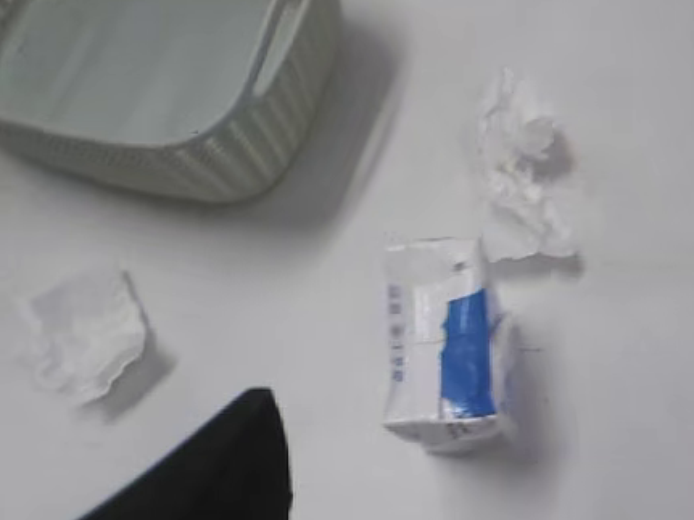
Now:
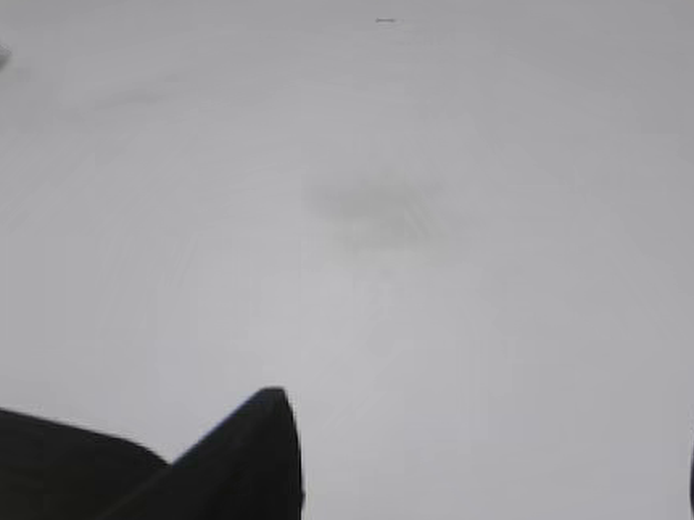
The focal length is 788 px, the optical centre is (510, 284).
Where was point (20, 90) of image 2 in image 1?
[178, 404]
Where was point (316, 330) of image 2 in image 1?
out of view
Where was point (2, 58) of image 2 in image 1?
[162, 366]
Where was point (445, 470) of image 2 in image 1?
out of view
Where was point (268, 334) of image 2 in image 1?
out of view
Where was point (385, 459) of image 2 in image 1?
out of view
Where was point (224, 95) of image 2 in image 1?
[364, 427]
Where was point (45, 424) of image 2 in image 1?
out of view
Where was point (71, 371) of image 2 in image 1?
out of view
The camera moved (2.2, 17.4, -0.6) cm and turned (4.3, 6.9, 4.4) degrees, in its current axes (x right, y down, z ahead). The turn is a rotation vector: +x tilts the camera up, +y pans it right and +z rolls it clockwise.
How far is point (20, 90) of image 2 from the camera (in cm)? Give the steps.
Match in image 1: (178, 404)
Lens distortion: small
Corrected for the turn = (178, 404) rotated by (-4.3, -6.9, -4.4) degrees = (67, 506)
Disparity in y = 506 − 90 = 416 px
Pixels from centre = 506 − 284 = 222 px
Depth = (focal length × move down − pixels from centre × move ahead) / disparity = (788 × 17.4 − 222 × (-0.6)) / 416 = (13711.2 − (-133.2)) / 416 = 13844.4 / 416 = 33.3 cm
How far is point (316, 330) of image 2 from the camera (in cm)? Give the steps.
Match in image 1: out of view, so can't triangulate
Estimated depth ≈ 30.0 cm
